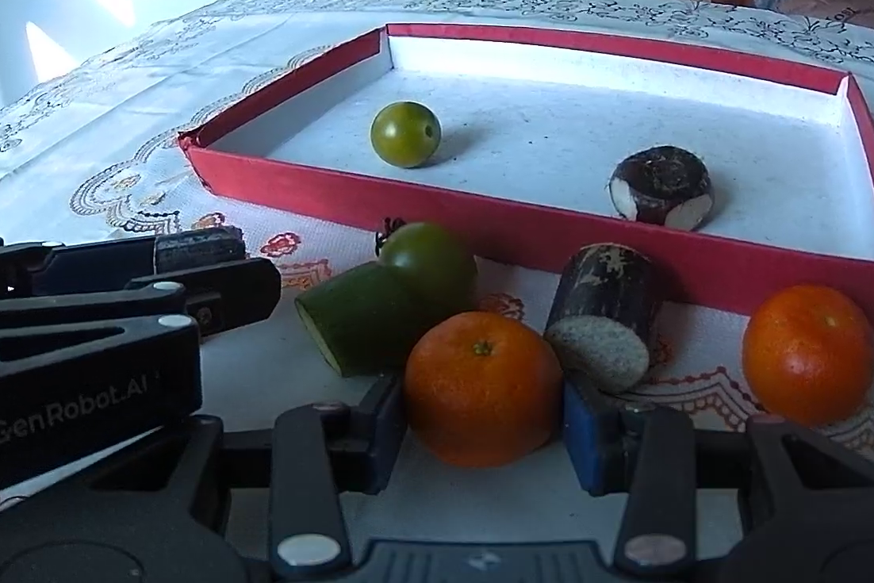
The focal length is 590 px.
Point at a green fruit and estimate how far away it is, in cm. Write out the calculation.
Position in the image: (404, 129)
Endpoints: (374, 118), (436, 149)
Span in the image = √((436 − 374)² + (149 − 118)²) = 69 px
True span ≈ 3.4 cm
Depth = focal length × true span / span in the image = 590 × 3.4 / 69 = 29.1 cm
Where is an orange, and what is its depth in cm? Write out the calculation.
Position in the image: (484, 377)
Endpoints: (483, 312), (483, 466)
Span in the image = 466 − 312 = 154 px
True span ≈ 3.6 cm
Depth = focal length × true span / span in the image = 590 × 3.6 / 154 = 13.8 cm
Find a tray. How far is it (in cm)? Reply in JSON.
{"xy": [541, 112], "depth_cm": 33.4}
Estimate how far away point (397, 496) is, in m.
0.147
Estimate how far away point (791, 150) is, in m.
0.280
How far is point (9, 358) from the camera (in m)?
0.077
